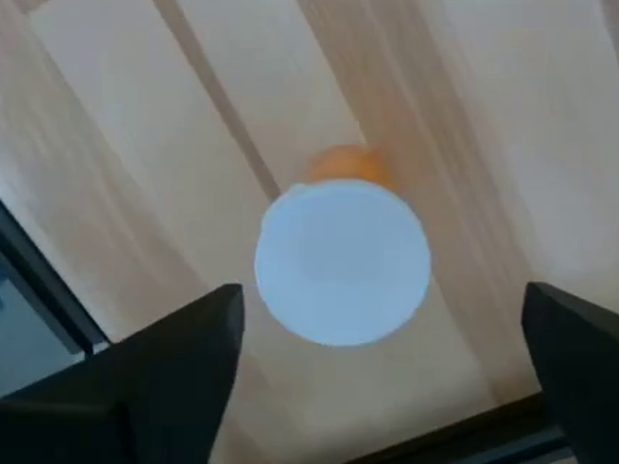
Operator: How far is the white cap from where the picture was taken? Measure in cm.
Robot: 11.7
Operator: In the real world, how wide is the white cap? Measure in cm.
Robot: 4.4
